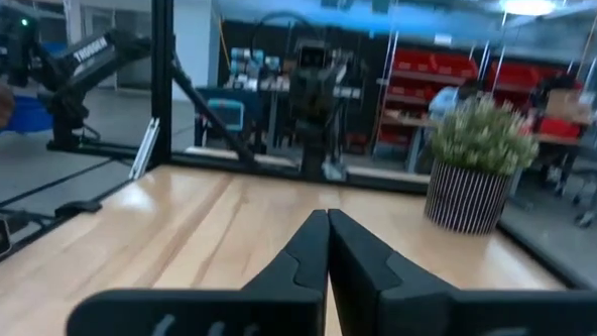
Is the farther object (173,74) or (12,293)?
(173,74)

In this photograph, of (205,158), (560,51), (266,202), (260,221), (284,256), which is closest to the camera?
(284,256)

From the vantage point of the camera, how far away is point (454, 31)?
14.088ft

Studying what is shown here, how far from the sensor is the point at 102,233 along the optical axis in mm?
447

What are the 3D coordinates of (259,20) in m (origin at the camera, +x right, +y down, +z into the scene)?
(-0.540, -2.035, 4.464)

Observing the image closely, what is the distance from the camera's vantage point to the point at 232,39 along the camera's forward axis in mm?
4294

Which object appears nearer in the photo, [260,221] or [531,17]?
[260,221]

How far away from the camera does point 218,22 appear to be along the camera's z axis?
176.92 inches

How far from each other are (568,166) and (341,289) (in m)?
4.404

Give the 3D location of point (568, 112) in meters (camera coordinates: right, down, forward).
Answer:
(2.688, -0.554, 3.260)

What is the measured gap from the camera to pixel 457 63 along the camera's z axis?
4.090 metres

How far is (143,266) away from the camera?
0.387 meters

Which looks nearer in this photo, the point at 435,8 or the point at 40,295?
the point at 40,295

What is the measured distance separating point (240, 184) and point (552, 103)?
386.2 cm

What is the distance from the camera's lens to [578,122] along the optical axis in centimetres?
307.3

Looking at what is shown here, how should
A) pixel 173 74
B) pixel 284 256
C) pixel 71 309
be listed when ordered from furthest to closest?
pixel 173 74 → pixel 71 309 → pixel 284 256

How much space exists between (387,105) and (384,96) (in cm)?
12.4

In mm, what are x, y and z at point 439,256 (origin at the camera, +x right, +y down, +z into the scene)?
(215, 136, 501)

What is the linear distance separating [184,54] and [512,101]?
4446mm

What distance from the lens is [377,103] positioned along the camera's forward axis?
425.1 cm

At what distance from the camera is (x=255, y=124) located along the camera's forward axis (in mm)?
2800

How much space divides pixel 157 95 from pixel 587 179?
3981mm

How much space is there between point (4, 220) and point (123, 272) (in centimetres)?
15.0
